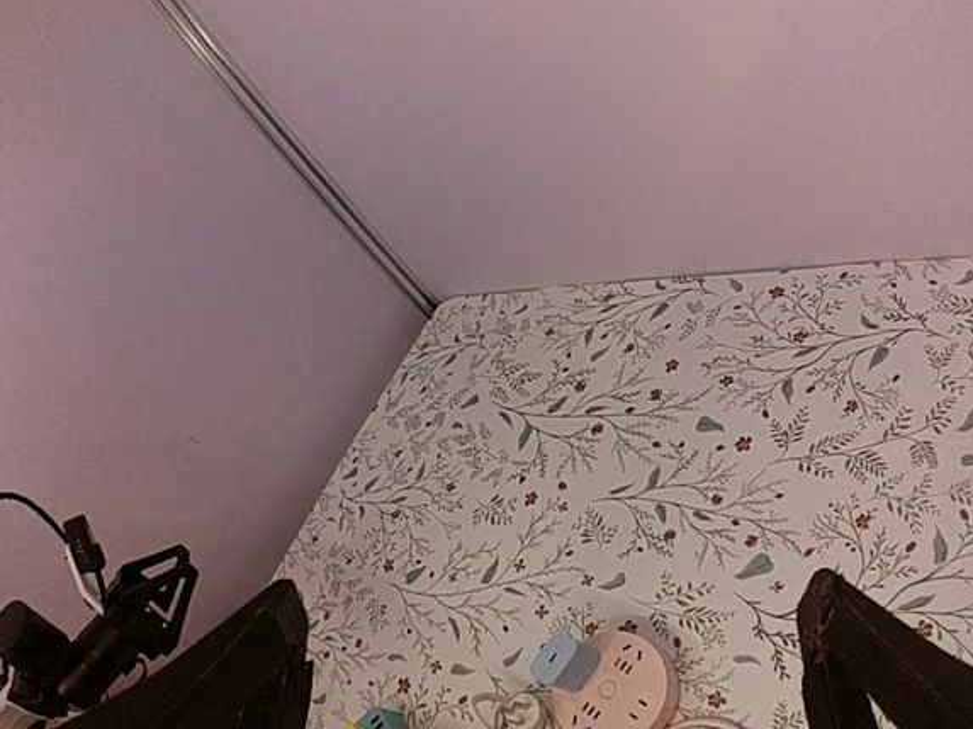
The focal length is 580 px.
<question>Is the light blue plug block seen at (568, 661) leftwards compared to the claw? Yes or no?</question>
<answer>No.</answer>
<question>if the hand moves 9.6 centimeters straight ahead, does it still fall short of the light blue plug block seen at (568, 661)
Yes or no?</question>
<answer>Yes.</answer>
